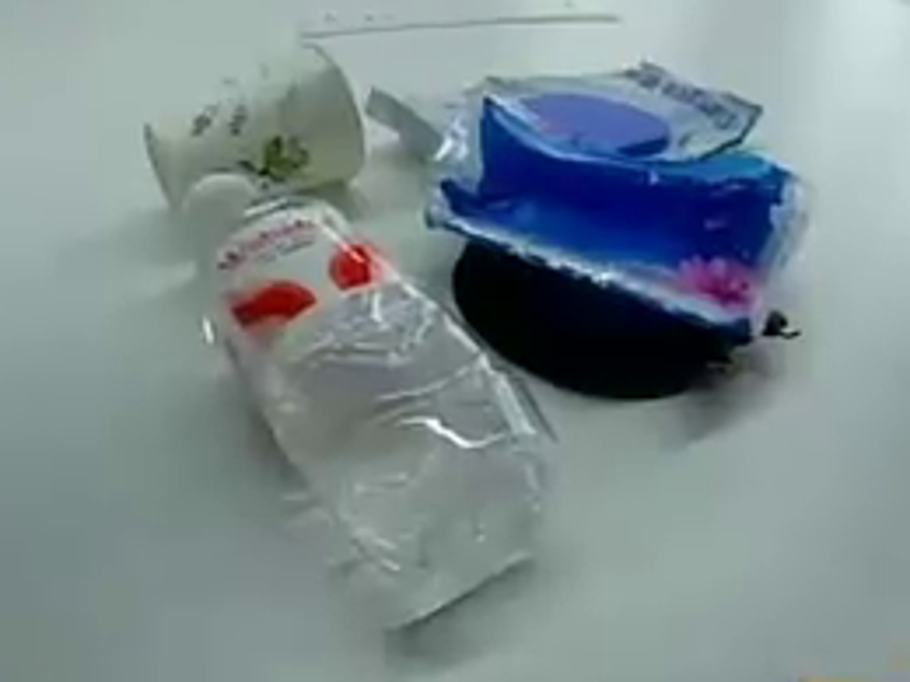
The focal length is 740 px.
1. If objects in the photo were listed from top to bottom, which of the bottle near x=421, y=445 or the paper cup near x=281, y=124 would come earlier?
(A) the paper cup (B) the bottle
(A)
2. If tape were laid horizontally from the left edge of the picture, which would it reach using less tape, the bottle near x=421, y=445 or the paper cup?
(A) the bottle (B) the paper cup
(B)
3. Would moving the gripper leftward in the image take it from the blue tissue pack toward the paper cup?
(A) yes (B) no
(A)
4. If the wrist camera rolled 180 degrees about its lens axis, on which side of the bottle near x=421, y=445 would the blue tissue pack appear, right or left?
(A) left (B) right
(A)
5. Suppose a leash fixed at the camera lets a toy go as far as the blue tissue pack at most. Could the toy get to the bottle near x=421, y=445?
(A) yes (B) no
(A)
